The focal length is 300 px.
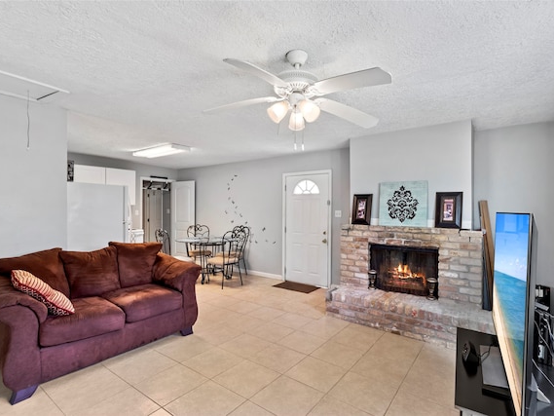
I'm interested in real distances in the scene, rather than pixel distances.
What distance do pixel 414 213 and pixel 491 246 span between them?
948 millimetres

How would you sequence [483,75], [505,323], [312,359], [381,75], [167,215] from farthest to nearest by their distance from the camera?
[167,215] → [312,359] → [483,75] → [381,75] → [505,323]

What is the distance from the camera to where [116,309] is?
8.74ft

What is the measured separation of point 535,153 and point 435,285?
74.7 inches

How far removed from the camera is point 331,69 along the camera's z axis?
216 centimetres

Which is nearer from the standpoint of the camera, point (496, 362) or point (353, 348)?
point (496, 362)

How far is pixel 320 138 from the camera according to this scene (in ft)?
14.0

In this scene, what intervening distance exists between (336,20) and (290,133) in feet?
7.70

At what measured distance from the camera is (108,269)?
125 inches

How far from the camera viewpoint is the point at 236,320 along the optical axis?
3678 millimetres

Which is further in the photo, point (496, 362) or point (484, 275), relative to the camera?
point (484, 275)

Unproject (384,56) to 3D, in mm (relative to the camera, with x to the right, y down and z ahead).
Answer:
(717, -1017, 1980)

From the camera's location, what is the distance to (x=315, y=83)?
1841 millimetres

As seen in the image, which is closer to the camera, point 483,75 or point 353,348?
point 483,75

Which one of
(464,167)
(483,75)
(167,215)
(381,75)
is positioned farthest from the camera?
(167,215)

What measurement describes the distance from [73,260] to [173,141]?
2.31 meters

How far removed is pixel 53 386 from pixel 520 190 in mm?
4964

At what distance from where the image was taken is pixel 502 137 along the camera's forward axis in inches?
140

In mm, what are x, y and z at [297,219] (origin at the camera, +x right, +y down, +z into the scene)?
(377, 214, 5472)

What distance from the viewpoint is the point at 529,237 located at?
0.95 m

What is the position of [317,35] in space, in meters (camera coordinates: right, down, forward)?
(0.24, -1.02, 1.75)

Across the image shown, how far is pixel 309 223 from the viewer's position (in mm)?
5320

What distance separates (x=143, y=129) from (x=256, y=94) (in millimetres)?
2004
